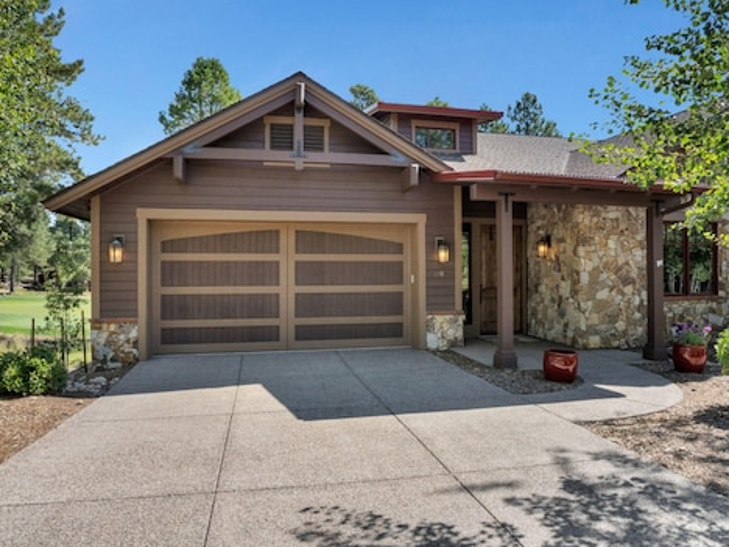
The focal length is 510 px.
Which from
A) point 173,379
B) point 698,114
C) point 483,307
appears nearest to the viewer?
point 698,114

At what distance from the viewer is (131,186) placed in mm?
8491

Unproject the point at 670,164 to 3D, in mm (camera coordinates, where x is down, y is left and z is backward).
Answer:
(-999, -2802, -4543)

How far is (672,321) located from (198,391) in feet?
29.6

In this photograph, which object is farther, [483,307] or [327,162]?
[483,307]

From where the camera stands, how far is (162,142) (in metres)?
8.04

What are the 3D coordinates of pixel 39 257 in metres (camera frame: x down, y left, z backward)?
(-0.95, 19.22, -31.22)

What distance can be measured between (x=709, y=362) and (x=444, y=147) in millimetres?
6984

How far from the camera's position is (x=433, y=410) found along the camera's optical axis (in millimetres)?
5564

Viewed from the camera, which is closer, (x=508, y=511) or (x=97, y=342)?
(x=508, y=511)

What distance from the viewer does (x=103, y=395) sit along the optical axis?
257 inches

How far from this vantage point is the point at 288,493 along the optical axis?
3542 mm

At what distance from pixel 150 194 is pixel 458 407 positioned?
6064 millimetres

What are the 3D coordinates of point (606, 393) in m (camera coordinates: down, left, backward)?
(1.49, -3.02, -6.26)

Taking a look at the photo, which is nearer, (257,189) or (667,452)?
(667,452)

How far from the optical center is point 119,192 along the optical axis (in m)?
8.46

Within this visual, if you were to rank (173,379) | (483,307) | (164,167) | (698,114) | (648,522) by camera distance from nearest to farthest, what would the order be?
1. (648,522)
2. (698,114)
3. (173,379)
4. (164,167)
5. (483,307)

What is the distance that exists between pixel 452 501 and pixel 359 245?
21.4 ft

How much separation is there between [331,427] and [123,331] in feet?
16.6

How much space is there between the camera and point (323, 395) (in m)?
6.25

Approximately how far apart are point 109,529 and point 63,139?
15579 mm

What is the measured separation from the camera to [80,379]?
7.54 metres

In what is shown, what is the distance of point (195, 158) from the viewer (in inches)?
326
